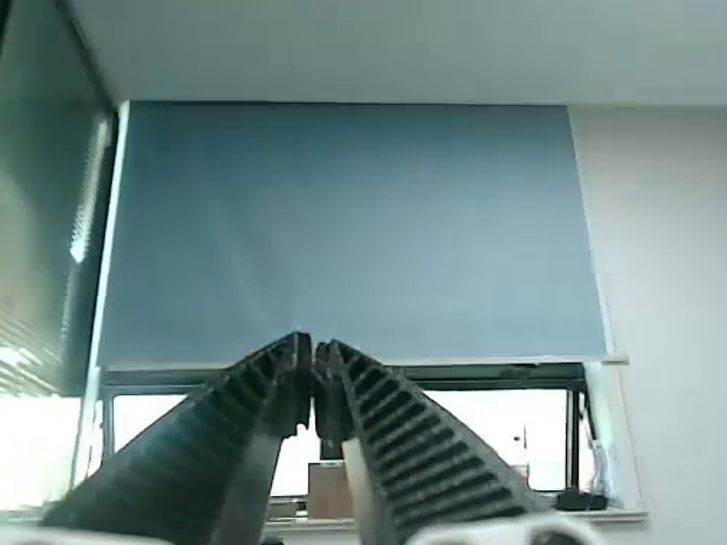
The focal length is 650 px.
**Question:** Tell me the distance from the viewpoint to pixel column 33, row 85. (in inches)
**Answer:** 64.1

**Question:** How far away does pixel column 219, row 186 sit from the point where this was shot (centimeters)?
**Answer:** 222.7

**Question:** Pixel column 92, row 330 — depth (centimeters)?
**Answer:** 209.2

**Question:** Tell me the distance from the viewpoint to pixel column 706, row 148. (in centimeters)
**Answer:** 266.2

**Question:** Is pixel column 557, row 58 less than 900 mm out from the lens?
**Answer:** No

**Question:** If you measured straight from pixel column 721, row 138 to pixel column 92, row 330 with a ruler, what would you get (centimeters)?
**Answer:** 252.7

